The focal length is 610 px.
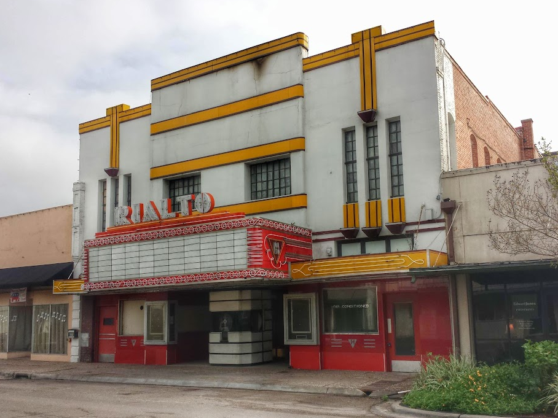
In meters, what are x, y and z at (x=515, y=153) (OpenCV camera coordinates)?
(12.20, -2.86, 31.19)

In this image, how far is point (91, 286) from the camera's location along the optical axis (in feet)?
80.3

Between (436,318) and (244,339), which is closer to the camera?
(436,318)

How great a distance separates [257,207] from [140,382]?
25.3 ft

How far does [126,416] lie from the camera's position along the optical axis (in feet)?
42.7

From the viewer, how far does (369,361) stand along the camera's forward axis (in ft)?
65.3

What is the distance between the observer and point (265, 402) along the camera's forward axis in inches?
591

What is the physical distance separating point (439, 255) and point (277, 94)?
918 centimetres

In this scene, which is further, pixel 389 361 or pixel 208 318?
pixel 208 318

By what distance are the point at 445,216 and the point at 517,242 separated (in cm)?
558

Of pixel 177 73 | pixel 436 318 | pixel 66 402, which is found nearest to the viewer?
pixel 66 402

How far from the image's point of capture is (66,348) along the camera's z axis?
28.4m

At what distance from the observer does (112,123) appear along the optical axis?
29.0 meters

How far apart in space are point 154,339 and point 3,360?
31.0ft

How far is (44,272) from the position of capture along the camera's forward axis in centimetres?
2885

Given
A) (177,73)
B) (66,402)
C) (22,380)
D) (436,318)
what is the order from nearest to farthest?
(66,402), (436,318), (22,380), (177,73)

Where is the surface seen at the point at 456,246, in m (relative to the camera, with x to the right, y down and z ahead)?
(5.64, 1.19, 19.22)

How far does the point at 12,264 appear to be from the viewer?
103 feet

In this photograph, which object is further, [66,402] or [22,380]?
[22,380]

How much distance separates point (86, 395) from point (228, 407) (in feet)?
17.2

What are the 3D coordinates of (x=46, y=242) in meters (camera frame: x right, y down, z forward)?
(-11.52, 1.67, 30.15)

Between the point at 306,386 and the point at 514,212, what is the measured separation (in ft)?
24.3

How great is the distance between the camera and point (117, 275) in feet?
77.3
